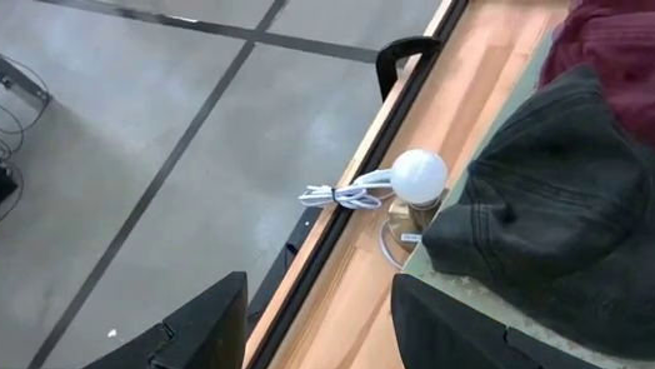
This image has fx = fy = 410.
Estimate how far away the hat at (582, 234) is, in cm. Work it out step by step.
True size ≈ 14.6 cm
Opposite edges: (538, 321), (632, 139)
Size in pixels = √((632 − 538)² + (321 − 139)²) = 205 px
Depth = focal length × true size ÷ size in pixels = 410 × 14.6 ÷ 205 = 29.2 cm
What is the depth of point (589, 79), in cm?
29.2
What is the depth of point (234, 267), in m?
1.57
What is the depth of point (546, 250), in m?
0.28
